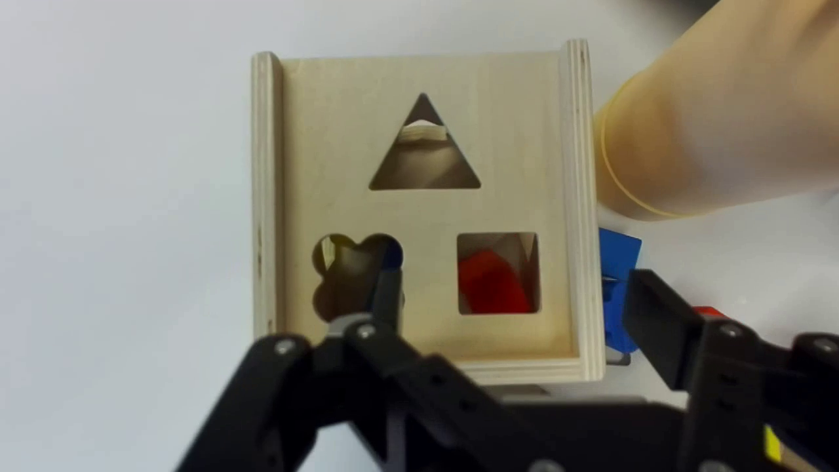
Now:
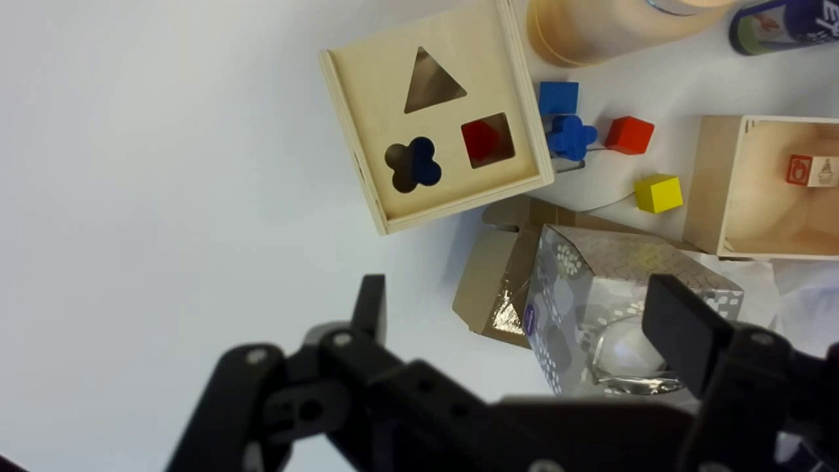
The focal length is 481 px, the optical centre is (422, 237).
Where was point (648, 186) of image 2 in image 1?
hidden
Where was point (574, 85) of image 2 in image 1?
[635, 242]
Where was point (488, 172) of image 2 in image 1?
[486, 328]
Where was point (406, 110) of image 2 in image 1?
[373, 185]
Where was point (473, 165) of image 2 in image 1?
[462, 309]
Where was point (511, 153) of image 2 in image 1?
[533, 307]
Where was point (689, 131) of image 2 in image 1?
hidden
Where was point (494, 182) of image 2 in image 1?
[492, 350]
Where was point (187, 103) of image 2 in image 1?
[101, 123]
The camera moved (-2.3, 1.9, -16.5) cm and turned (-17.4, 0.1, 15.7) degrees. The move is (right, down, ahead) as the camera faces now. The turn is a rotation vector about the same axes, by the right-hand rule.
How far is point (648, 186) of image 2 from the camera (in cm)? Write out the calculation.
Same point in image 1: hidden, so can't triangulate
Estimated depth ≈ 47.9 cm
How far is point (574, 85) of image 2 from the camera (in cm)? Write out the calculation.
Same point in image 1: (635, 242)
Lens distortion: small
Without the rotation = (635, 242) rotated by (17.4, -0.1, -15.7) degrees = (620, 31)
Shift in y = 31 - 85 = -54 px
Pixels from centre = 31 - 237 = -206 px
Depth = (focal length * move down - pixels from centre * move ahead) / shift = (481 * 1.9 - (-206) * (-16.5)) / (-54) = (913.9 - 3399) / (-54) = -2485.1 / (-54) = 46.0 cm
